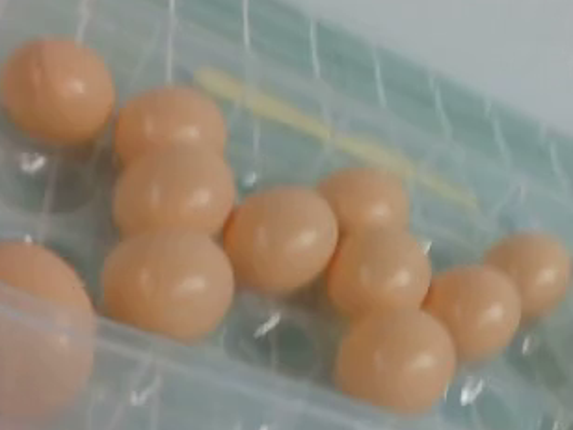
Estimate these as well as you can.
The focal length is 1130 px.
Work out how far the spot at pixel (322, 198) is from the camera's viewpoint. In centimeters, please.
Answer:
45.4
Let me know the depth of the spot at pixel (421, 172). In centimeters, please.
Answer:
57.5
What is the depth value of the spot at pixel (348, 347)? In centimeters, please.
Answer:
41.3
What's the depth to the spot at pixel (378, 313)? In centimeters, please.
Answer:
42.3
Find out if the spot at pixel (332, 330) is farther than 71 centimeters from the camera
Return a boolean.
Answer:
false
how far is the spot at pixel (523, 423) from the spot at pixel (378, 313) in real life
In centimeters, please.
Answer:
8.7
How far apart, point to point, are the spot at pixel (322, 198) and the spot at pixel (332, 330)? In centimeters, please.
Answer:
5.3
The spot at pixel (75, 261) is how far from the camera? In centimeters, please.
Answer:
41.2
